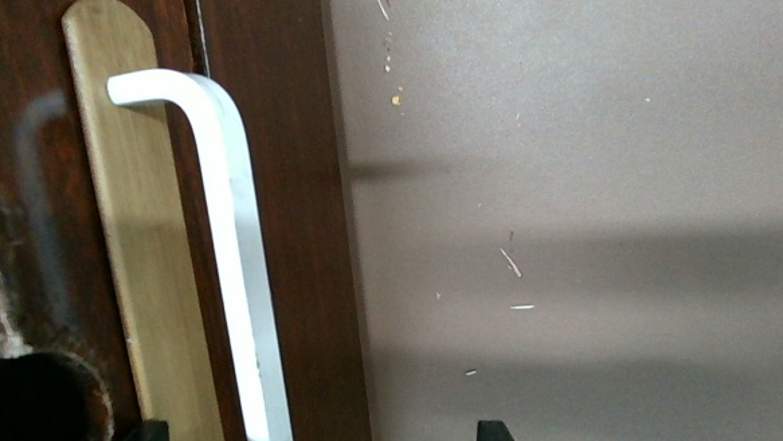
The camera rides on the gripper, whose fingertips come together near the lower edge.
- the handle at <241, 299> alignment move from the gripper axis: 0.019 m left, then 0.049 m up
